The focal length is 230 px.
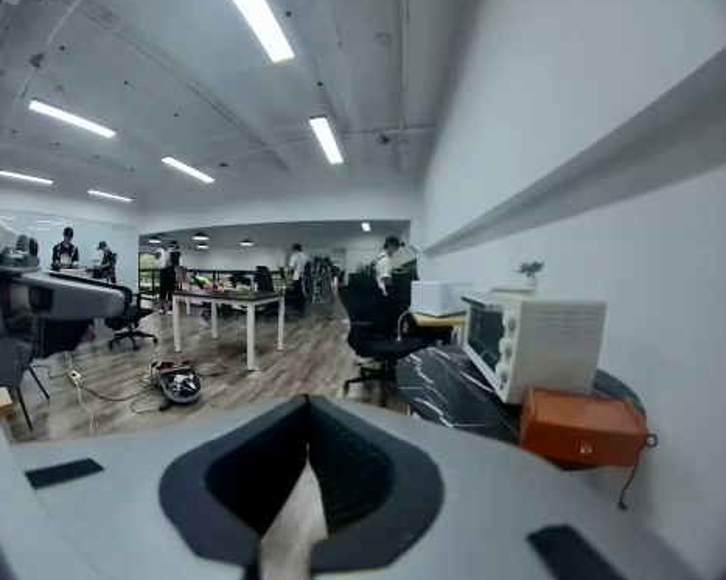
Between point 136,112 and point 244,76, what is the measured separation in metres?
2.133

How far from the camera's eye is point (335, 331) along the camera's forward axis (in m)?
4.024

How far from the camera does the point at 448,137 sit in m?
2.359

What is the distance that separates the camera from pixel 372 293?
2.400m

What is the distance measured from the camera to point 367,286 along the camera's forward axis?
2.400 meters

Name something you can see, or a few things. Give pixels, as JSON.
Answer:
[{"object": "oven", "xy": [530, 339]}]

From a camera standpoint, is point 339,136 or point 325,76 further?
point 339,136

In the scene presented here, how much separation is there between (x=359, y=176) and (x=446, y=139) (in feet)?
8.235

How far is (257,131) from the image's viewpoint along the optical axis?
3.246 metres

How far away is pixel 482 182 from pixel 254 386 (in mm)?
2493

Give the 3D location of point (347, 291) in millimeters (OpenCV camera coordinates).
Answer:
(-147, 16, 2264)

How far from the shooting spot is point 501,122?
3.903 feet

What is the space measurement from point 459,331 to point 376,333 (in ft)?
3.218

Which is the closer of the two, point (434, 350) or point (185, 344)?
point (434, 350)

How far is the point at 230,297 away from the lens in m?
2.127

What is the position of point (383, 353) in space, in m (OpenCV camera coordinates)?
(0.161, 0.485, 1.784)

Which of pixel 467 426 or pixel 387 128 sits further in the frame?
pixel 387 128

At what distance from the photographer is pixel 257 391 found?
1788 millimetres
